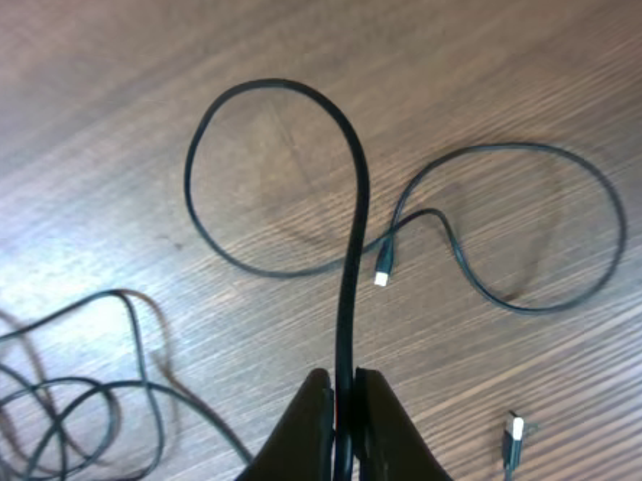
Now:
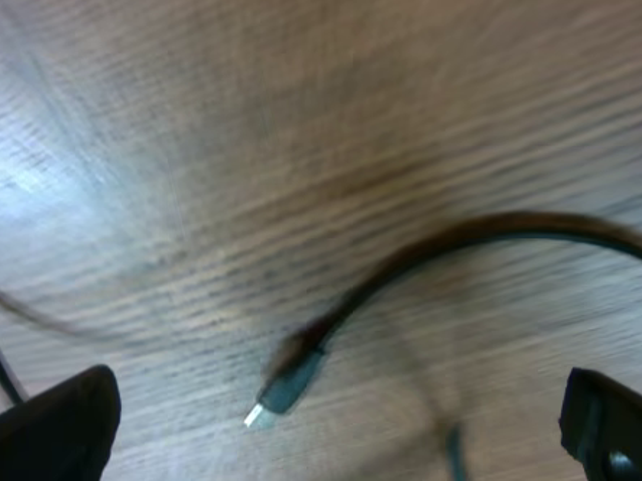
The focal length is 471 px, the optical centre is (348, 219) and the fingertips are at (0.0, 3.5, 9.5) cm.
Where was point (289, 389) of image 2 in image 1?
[386, 262]
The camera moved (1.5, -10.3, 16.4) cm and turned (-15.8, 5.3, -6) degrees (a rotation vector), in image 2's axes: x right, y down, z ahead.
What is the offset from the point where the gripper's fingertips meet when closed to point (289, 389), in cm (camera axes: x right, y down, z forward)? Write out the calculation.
In image 1: (386, 262)
Lens distortion: small
Corrected for the turn = (386, 262) rotated by (15.8, -5.3, 6) degrees = (344, 133)
Shift in y = 133 - 389 = -256 px
Pixels from centre = 133 - 219 = -86 px
Depth = (focal length × move down - pixels from centre × move ahead) / shift = (471 × (-10.3) - (-86) × 16.4) / (-256) = (-4851.3 - (-1410.4)) / (-256) = -3440.9 / (-256) = 13.4 cm
Right of the camera = (x - centre x) × depth / focal length = (289 - 348) × 13.4 / 471 = -1.7 cm
Down from the camera = (y - centre y) × depth / focal length = (389 - 219) × 13.4 / 471 = 4.8 cm
Offset = (right, down, depth) - fingertips = (-1.7, 4.8, 13.4) - (0.0, 3.5, 9.5) = (-1.7, 1.3, 3.9) cm
Between the fingers? no
